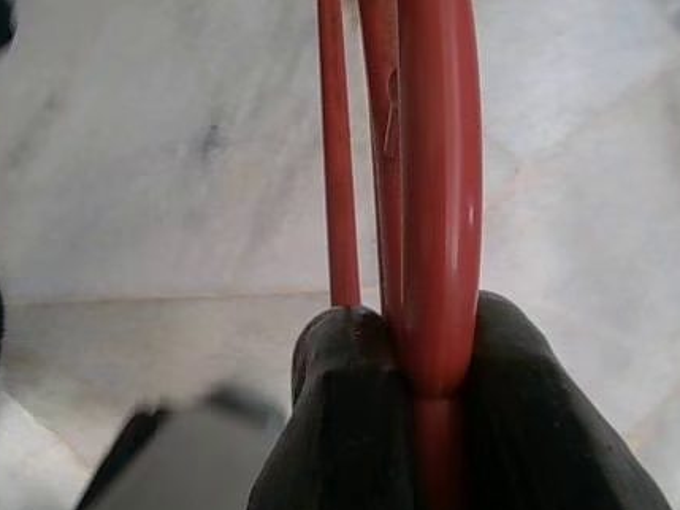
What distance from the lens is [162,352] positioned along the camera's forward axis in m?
0.607

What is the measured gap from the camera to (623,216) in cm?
68.2

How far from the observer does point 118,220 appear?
1.985 feet

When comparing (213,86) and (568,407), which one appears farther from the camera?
(213,86)

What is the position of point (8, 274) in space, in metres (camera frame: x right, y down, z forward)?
(-0.317, 0.019, 0.590)

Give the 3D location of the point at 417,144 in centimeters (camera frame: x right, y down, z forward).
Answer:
(0.8, -1.2, 7.1)

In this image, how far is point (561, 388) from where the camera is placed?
6.6 cm

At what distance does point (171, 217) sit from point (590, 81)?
45.3cm

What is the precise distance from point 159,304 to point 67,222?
11.8 cm

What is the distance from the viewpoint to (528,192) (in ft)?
2.183

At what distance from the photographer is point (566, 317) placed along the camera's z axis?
66.7cm

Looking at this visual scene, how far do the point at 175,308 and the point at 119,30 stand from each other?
27.2cm

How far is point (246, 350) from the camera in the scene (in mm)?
617

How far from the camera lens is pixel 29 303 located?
1.941ft

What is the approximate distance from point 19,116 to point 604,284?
0.609 meters

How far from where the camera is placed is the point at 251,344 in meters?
0.618

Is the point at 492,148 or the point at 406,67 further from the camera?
the point at 492,148

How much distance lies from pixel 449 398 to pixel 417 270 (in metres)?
0.015

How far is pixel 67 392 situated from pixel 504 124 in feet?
1.677

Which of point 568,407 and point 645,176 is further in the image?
point 645,176

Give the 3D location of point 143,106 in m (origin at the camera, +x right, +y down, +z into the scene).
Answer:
(-0.190, -0.143, 0.612)
